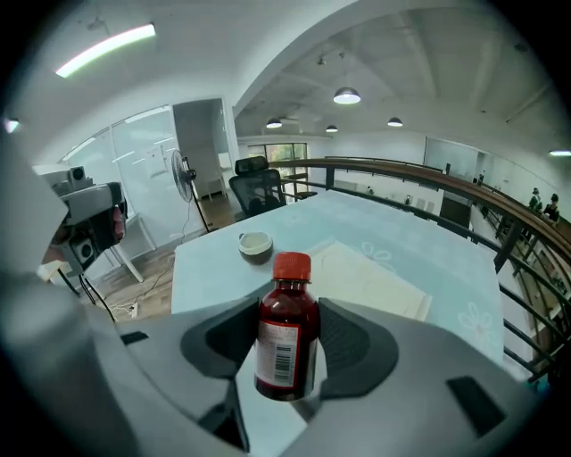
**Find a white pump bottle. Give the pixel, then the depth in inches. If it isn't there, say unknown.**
unknown

**In three-dimensional space, how far apart are the spot at [183, 303] and the spot at [328, 245]? (Unit: inches) Digits only.**
15.9

**Camera-wise, the spot at [292, 153] or the small dark-red bottle seen at [286, 344], which is closer? If it isn't there, say unknown.**
small dark-red bottle seen at [286, 344]

